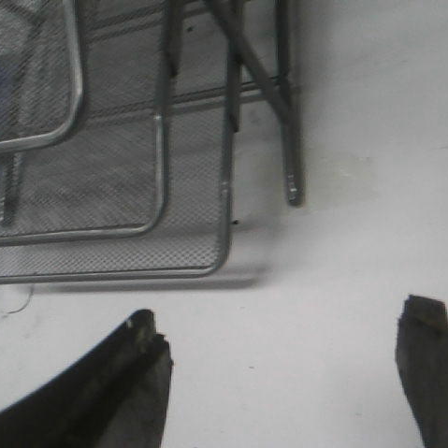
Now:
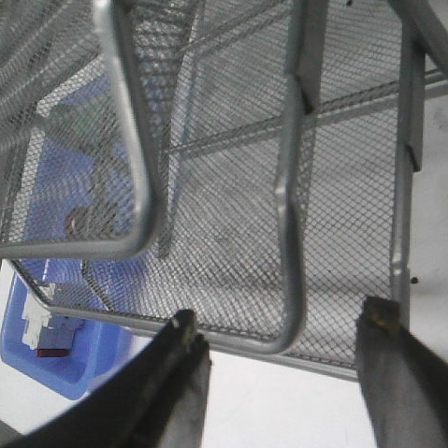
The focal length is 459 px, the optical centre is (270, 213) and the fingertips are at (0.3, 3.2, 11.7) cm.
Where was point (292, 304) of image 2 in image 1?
[161, 191]
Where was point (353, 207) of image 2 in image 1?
[191, 172]
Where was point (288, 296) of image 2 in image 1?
[159, 185]
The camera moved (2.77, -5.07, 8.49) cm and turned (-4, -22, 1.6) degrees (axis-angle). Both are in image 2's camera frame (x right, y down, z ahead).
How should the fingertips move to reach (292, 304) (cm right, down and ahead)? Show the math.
In image 1: (161, 191)
Lens distortion: small
Corrected for the turn = (161, 191) rotated by (4, 22, -1.6) degrees = (339, 160)
Parallax in y = 160 − 304 = -144 px
Pixels from centre = 160 − 213 = -53 px
Depth = (focal length × move down − pixels from centre × move ahead) ÷ parallax = (459 × (-5.07) − (-53) × 8.49) ÷ (-144) = (-2327.13 − (-449.97)) ÷ (-144) = -1877.16 ÷ (-144) = 13.0 cm
Right of the camera = (x − centre x) × depth ÷ focal length = (292 − 270) × 13.0 ÷ 459 = 0.6 cm
Down from the camera = (y − centre y) × depth ÷ focal length = (304 − 213) × 13.0 ÷ 459 = 2.6 cm
Offset = (right, down, depth) − fingertips = (0.6, 2.6, 13.0) − (0.3, 3.2, 11.7) = (0.3, -0.6, 1.3) cm
Between the fingers? no
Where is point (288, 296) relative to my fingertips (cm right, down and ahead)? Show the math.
In image 1: (159, 185)
Lens distortion: small
Corrected for the turn = (159, 185) rotated by (4, 22, -1.6) degrees = (337, 154)
Parallax in y = 154 − 296 = -142 px
Pixels from centre = 154 − 213 = -59 px
Depth = (focal length × move down − pixels from centre × move ahead) ÷ parallax = (459 × (-5.07) − (-59) × 8.49) ÷ (-142) = (-2327.13 − (-500.91)) ÷ (-142) = -1826.22 ÷ (-142) = 12.9 cm
Right of the camera = (x − centre x) × depth ÷ focal length = (288 − 270) × 12.9 ÷ 459 = 0.5 cm
Down from the camera = (y − centre y) × depth ÷ focal length = (296 − 213) × 12.9 ÷ 459 = 2.3 cm
Offset = (right, down, depth) − fingertips = (0.5, 2.3, 12.9) − (0.3, 3.2, 11.7) = (0.2, -0.9, 1.2) cm
Between the fingers? maybe
